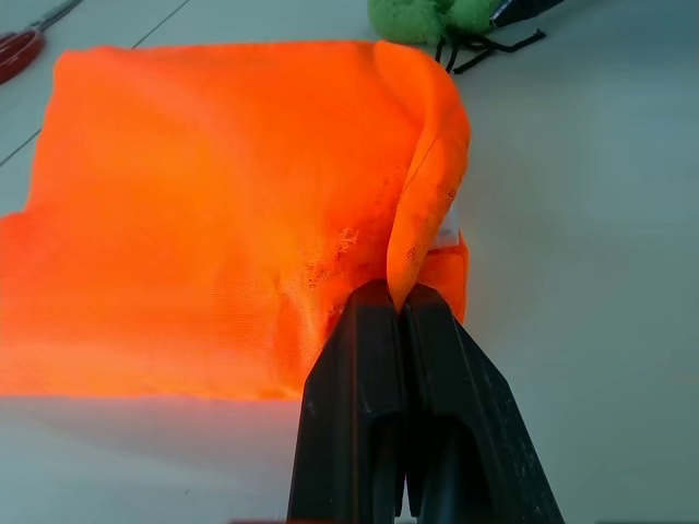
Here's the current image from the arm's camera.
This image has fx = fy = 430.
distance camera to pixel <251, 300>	11 centimetres
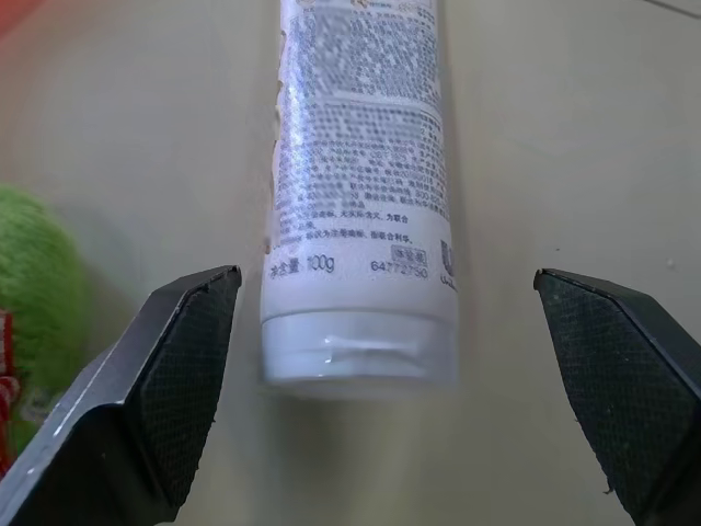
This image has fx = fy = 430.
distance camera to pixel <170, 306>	7 centimetres
